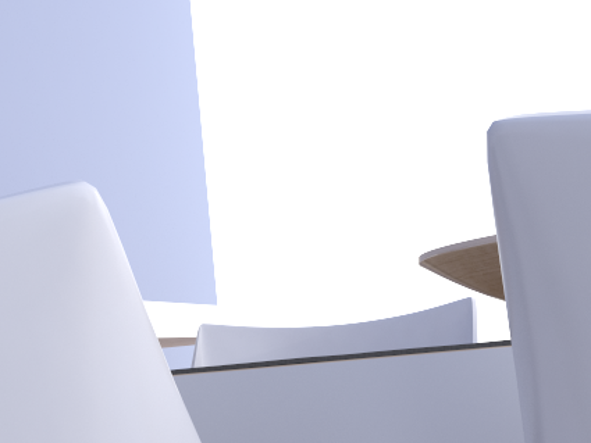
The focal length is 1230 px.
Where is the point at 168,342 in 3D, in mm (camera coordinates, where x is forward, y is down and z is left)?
(2446, 241, 253)

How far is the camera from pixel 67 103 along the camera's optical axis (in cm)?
295

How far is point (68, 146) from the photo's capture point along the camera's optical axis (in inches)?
115

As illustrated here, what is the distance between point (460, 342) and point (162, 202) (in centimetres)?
177

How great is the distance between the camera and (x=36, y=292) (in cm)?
43

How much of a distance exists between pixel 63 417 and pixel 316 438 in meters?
0.24

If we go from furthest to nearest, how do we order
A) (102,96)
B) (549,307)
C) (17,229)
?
(102,96) > (17,229) > (549,307)

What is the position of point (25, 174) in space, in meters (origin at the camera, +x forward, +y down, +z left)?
(2.68, -0.10, 0.59)

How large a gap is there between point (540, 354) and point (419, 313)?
5.00ft

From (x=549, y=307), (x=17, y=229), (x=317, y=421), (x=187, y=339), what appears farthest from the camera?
(x=187, y=339)

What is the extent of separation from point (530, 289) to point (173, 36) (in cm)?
345

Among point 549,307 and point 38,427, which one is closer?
point 549,307

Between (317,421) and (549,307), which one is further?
(317,421)

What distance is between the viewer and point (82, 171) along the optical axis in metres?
2.98

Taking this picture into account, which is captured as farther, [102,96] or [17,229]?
[102,96]

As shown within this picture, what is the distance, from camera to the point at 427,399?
0.64 metres

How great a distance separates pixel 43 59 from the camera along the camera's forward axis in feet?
9.35

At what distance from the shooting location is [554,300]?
0.40 metres

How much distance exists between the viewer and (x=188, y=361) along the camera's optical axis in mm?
3549

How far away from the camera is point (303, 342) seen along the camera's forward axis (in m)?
1.98

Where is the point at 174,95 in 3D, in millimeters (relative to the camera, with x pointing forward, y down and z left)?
(3723, -378, 364)

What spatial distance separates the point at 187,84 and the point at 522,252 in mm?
3503

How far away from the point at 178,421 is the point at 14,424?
0.07 metres
